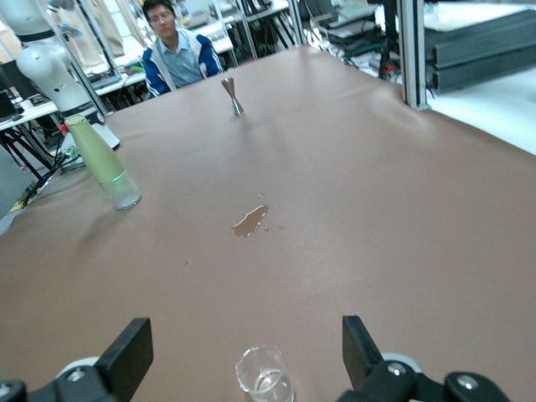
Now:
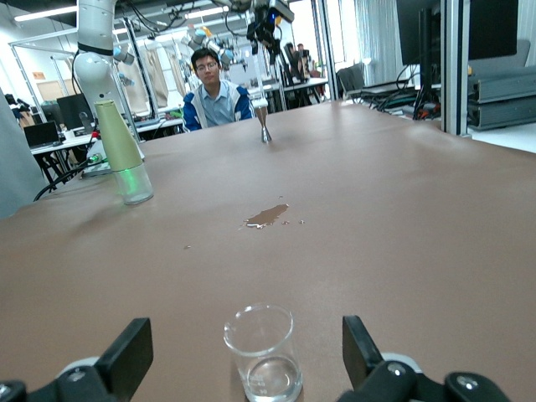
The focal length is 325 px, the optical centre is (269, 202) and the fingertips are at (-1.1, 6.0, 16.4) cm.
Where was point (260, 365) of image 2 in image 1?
[262, 381]
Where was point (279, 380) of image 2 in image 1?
[279, 394]
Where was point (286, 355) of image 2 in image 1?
[282, 370]
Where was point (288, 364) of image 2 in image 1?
[285, 377]
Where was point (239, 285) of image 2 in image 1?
[240, 301]
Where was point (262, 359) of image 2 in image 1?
[263, 377]
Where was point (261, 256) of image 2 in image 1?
[253, 269]
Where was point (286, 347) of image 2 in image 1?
[282, 364]
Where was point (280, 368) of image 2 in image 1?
[279, 381]
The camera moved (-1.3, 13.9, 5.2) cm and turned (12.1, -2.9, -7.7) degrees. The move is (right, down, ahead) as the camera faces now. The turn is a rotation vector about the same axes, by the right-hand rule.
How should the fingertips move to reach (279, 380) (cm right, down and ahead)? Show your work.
Match in image 1: (279, 394)
Lens distortion: small
Corrected for the turn = (279, 394) rotated by (-12.1, 2.9, 7.7) degrees = (263, 502)
Disparity in y = 502 - 380 = 122 px
Pixels from centre = 502 - 202 = 300 px
Depth = (focal length * move down - pixels from centre * move ahead) / disparity = (325 * 13.9 - 300 * 5.2) / 122 = (4517.5 - 1560) / 122 = 2957.5 / 122 = 24.2 cm
Right of the camera: about 0.7 cm
Down from the camera: about 13.4 cm
From the fingertips = (right, down, depth) - fingertips = (0.7, 13.4, 24.2) - (-1.1, 6.0, 16.4) = (1.8, 7.4, 7.8) cm
Would closing now pinch that exact spot? no
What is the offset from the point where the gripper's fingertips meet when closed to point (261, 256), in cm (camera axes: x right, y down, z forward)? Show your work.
Match in image 1: (253, 269)
Lens distortion: small
Corrected for the turn = (253, 269) rotated by (-12.1, 2.9, 7.7) degrees = (255, 343)
Disparity in y = 343 - 256 = 87 px
Pixels from centre = 343 - 202 = 141 px
Depth = (focal length * move down - pixels from centre * move ahead) / disparity = (325 * 13.9 - 141 * 5.2) / 87 = (4517.5 - 733.2) / 87 = 3784.3 / 87 = 43.5 cm
Right of the camera = (x - centre x) * depth / focal length = (261 - 269) * 43.5 / 325 = -1.1 cm
Down from the camera = (y - centre y) * depth / focal length = (256 - 202) * 43.5 / 325 = 7.2 cm
From the fingertips = (right, down, depth) - fingertips = (-1.1, 7.2, 43.5) - (-1.1, 6.0, 16.4) = (0.0, 1.2, 27.1) cm
Would closing now pinch that exact spot? no
